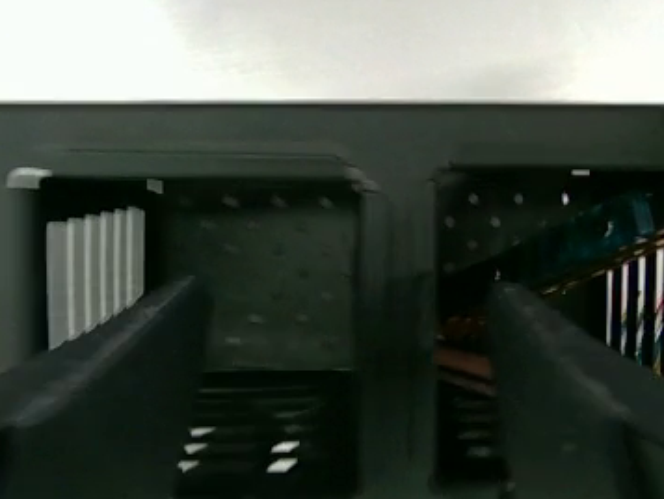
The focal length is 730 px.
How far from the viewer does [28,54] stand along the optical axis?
287 millimetres

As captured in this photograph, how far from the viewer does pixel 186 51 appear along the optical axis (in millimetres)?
286

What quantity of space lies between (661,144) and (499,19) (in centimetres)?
13.9

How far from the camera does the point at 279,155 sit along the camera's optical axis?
166 mm

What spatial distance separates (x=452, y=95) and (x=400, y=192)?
5.29 inches

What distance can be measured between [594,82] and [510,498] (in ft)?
0.596

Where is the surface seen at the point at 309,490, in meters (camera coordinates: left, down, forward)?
(0.005, 0.059, 0.181)

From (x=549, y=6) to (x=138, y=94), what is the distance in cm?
16.8

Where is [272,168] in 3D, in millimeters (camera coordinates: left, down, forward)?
(13, -19, 166)

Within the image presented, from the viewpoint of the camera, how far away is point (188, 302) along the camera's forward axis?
145 millimetres

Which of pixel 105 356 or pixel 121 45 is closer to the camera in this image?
pixel 105 356

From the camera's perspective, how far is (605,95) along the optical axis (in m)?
0.286

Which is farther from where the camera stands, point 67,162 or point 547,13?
point 547,13

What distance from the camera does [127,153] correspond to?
0.546ft

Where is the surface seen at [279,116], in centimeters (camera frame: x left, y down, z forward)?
(1.2, -3.0, 16.5)

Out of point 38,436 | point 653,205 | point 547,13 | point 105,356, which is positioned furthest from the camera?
point 547,13

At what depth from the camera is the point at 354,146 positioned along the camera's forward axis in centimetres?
16.5

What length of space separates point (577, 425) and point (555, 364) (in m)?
0.012

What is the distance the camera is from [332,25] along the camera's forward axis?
0.285 meters

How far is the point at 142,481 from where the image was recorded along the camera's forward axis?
4.65 inches

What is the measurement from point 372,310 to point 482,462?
49 millimetres

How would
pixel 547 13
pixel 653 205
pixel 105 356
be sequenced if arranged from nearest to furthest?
1. pixel 105 356
2. pixel 653 205
3. pixel 547 13

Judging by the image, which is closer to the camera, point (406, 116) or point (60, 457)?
point (60, 457)
